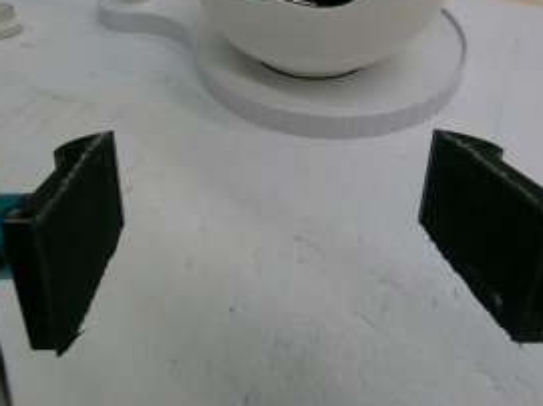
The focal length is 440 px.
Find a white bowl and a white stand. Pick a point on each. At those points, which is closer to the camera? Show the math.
White bowl: at (312, 41), depth ≈ 19.7 cm
White stand: at (369, 103), depth ≈ 22.7 cm
Compare the depths: 19.7 < 22.7
Answer: white bowl
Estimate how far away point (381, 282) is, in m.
0.173
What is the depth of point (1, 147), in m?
0.232
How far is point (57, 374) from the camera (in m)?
0.152
